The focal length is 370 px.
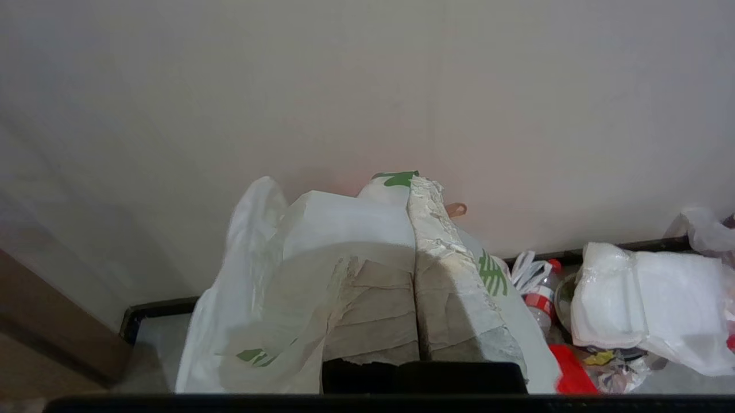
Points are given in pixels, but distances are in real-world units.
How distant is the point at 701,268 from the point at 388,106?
2.205 feet

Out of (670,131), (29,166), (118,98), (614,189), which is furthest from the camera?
(614,189)

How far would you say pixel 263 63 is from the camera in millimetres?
457

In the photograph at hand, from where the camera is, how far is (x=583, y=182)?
678mm

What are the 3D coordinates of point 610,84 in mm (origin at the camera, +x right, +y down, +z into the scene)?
(346, -179, 531)

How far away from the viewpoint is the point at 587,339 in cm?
62.8

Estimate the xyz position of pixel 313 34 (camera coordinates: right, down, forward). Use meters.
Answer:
(-0.065, -0.206, 0.439)

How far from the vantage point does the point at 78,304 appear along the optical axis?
0.68 meters

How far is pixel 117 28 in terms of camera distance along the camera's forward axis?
1.349 feet

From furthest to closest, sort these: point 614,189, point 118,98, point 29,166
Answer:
1. point 614,189
2. point 29,166
3. point 118,98

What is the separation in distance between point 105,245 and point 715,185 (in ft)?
3.82

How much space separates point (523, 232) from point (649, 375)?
346 millimetres

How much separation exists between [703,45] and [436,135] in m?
0.37

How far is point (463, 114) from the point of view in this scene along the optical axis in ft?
1.78

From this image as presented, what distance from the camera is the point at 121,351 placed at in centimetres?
76.9

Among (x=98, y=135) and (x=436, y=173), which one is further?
(x=436, y=173)

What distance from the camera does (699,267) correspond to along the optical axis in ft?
2.27

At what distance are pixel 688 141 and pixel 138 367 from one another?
112.4 cm

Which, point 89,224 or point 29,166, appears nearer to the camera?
point 29,166

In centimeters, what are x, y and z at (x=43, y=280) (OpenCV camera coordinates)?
(-53.4, 11.9, 60.9)

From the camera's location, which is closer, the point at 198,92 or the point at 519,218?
the point at 198,92

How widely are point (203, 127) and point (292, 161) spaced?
0.13 meters

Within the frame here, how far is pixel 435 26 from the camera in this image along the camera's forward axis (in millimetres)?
447
